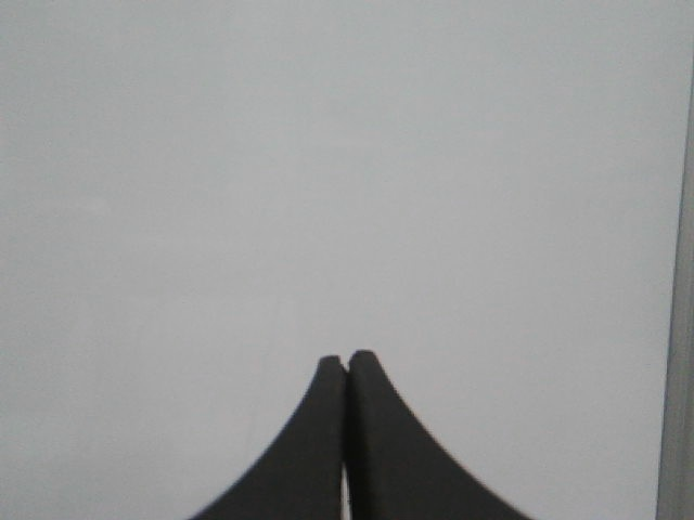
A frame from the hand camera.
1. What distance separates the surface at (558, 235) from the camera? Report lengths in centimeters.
32.9
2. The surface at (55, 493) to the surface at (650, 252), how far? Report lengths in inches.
15.1
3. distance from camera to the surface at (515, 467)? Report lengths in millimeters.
338
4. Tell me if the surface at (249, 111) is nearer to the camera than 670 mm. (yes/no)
yes
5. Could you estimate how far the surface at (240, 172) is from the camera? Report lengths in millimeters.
309
